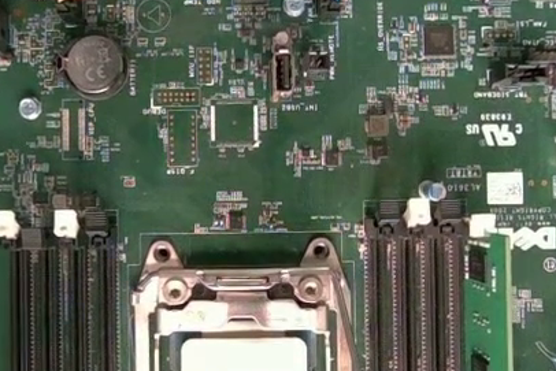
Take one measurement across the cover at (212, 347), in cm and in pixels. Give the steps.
Real span ≈ 7.8 cm
Endpoints: (133, 347), (356, 347)
Span in the image = 356 - 133 = 223 px
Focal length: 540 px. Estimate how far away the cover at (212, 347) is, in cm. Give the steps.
Distance from the camera = focal length * real span / span in the image = 540 * 7.8 / 223 = 18.9 cm
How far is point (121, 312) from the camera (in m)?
0.190
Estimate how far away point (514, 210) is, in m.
0.192
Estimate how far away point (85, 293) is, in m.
0.186
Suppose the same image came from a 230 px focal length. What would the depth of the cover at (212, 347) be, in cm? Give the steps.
Distance from the camera = focal length * real span / span in the image = 230 * 7.8 / 223 = 8.0 cm
